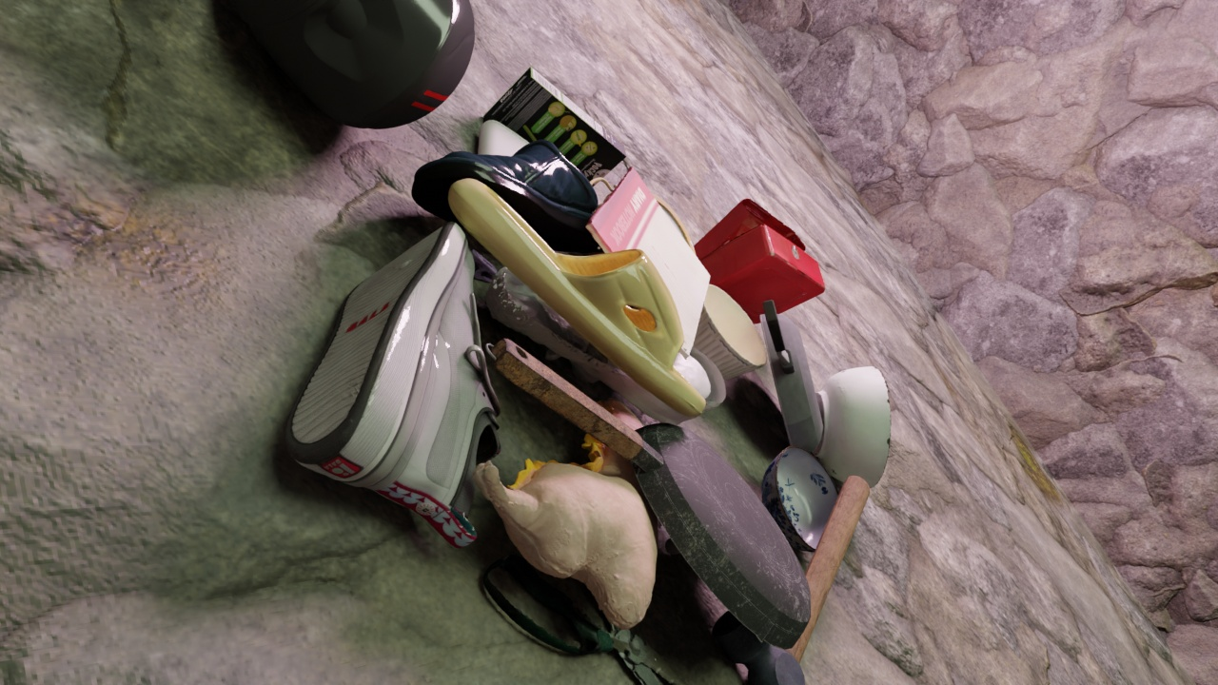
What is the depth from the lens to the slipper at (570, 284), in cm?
68.2
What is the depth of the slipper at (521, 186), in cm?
80.0
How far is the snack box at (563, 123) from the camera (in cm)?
99.6
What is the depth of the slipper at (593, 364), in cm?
78.7
